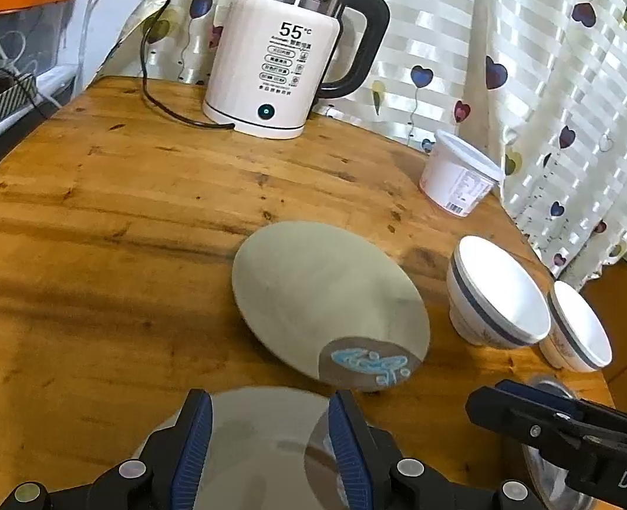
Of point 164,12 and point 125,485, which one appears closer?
point 125,485

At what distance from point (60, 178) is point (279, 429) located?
0.280m

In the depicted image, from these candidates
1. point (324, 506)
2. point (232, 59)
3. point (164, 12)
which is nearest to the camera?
point (324, 506)

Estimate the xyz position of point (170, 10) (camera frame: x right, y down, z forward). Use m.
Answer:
(-0.219, -0.427, 0.476)

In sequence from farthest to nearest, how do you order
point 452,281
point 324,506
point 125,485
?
point 452,281 → point 324,506 → point 125,485

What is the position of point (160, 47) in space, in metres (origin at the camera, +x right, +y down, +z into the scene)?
(-0.253, -0.383, 0.526)

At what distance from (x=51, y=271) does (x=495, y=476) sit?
347 mm

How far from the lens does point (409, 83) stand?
24.93 inches

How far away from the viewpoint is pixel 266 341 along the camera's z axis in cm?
19.6

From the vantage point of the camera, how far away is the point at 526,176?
73.5 centimetres

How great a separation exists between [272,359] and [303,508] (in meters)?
0.093

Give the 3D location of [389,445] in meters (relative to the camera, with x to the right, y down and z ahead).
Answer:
(0.022, 0.049, 0.085)

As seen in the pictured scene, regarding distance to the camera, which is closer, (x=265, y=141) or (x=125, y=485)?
(x=125, y=485)

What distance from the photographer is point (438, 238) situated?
42.2cm

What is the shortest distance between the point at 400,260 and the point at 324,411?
20.5cm

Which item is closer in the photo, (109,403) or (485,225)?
(109,403)

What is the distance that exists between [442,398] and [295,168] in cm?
28.9

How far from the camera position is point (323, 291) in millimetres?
260

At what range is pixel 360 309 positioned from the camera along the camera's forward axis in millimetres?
262

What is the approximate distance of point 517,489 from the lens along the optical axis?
6.1 cm

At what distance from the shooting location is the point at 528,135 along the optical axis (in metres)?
0.674

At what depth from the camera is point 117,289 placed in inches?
8.06

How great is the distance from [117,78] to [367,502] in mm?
637
